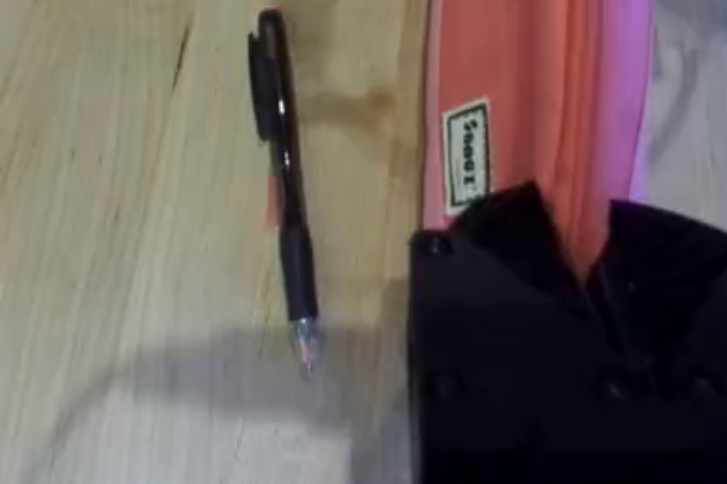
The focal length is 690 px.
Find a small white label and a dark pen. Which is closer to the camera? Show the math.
Small white label: at (468, 119), depth: about 21.8 cm
Dark pen: at (272, 80), depth: about 27.5 cm
Comparison: 21.8 < 27.5
Closer to the camera: small white label
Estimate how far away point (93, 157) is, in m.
0.27
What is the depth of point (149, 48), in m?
0.29
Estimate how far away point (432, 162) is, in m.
0.23
